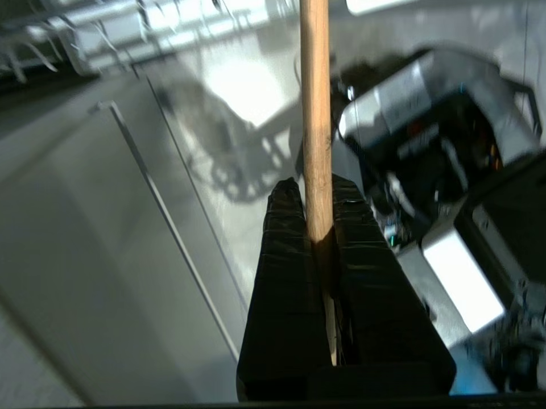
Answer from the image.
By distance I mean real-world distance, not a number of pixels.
**Question:** Point (230, 192) is how far from point (342, 23)?
**Answer:** 19.8 inches

**Question:** Point (174, 258) is how far from point (362, 36)?
**Answer:** 26.1 inches

**Question:** Taking depth into account, what's the distance between point (421, 65) and point (417, 259)?
**Answer:** 16.9 inches

